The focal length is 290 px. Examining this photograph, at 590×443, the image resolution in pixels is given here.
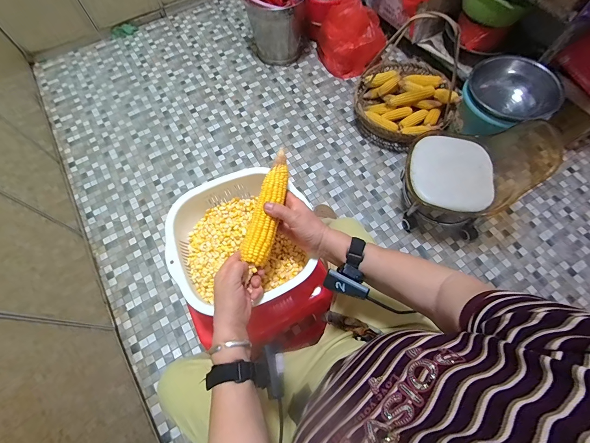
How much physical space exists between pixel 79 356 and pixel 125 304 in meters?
0.317

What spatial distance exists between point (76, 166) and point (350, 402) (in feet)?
4.879

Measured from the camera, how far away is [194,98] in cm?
143.5

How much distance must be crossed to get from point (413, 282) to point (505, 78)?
1082 millimetres

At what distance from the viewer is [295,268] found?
0.554 m

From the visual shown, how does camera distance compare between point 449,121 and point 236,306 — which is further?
point 449,121

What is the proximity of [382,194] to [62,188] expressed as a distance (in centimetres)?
131.9

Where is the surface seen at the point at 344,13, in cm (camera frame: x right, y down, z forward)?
(22.0, -92.8, 128.9)

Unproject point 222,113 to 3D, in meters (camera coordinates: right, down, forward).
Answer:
(-0.352, -0.524, 1.403)

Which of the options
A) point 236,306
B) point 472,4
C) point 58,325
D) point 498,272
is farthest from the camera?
point 472,4

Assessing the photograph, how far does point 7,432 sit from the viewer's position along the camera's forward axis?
0.497m

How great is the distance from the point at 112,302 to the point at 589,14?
1829 millimetres

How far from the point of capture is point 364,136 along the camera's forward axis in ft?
4.426

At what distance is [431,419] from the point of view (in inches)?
9.29

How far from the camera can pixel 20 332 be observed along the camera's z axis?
2.072ft

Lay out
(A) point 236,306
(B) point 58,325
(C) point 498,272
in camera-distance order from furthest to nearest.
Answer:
(C) point 498,272
(B) point 58,325
(A) point 236,306

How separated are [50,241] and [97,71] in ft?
3.460

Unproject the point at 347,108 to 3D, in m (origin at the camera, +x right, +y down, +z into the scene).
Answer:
(0.259, -0.550, 1.415)

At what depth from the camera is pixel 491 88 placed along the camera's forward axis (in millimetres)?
1101

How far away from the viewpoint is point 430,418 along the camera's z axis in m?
0.237

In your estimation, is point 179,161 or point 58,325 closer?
point 58,325

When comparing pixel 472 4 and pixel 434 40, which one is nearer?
pixel 472 4

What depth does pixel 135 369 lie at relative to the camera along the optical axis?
38.54 inches
